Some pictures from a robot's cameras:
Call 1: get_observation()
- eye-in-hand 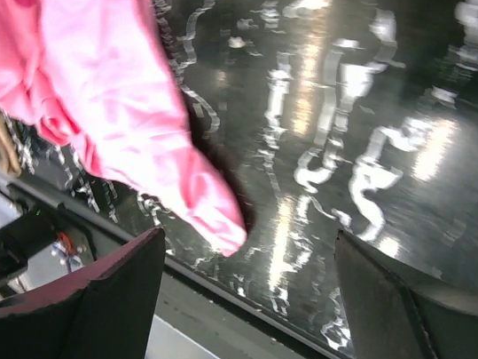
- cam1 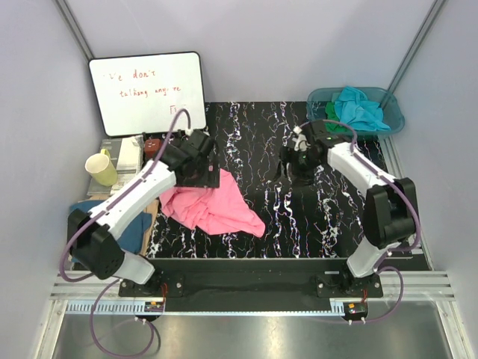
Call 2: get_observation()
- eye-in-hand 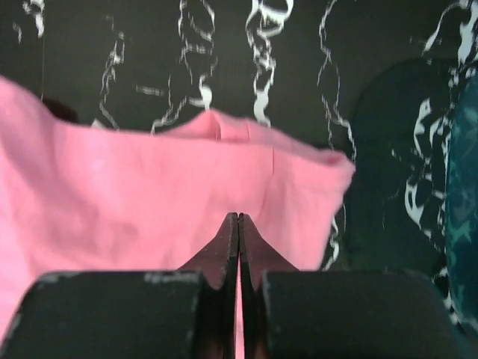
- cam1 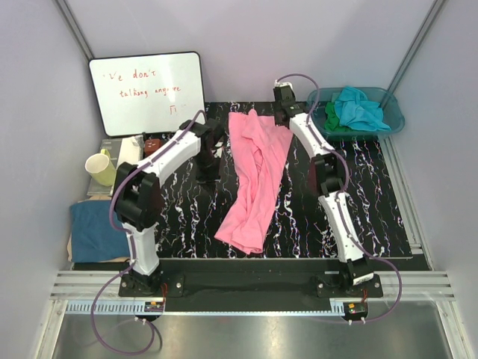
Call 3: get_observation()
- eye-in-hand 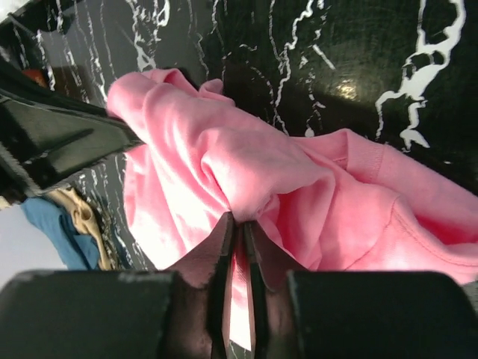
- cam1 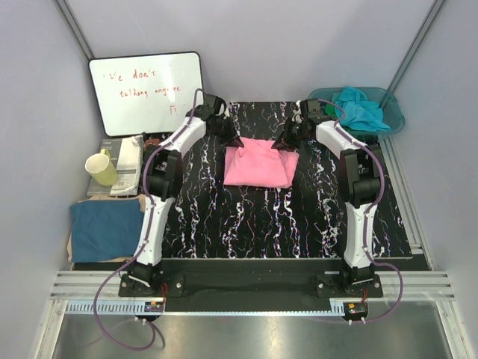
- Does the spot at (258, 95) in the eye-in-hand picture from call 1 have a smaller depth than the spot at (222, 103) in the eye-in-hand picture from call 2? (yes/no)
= no
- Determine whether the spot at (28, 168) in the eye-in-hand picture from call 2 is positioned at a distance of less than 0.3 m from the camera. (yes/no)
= yes
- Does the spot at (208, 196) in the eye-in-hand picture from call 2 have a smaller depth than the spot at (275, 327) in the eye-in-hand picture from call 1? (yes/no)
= yes
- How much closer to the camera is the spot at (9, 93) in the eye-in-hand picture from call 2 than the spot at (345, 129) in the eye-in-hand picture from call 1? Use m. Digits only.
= 0.068
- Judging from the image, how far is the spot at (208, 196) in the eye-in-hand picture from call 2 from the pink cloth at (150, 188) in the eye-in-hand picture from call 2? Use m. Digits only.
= 0.032
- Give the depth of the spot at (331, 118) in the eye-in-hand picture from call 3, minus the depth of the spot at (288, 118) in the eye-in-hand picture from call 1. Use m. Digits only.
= -0.063
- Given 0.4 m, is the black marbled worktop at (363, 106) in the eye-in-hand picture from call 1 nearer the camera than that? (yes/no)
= yes
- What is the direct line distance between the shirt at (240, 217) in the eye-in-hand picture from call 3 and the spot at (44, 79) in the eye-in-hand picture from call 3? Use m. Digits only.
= 0.456
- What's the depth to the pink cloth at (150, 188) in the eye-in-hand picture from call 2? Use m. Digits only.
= 0.158
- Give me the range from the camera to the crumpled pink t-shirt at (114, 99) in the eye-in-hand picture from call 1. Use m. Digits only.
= 0.284
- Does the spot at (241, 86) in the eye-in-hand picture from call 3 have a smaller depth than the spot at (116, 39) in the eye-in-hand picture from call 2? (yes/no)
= no
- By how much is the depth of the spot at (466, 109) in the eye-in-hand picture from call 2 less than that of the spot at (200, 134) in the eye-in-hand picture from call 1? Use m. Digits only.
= 0.101
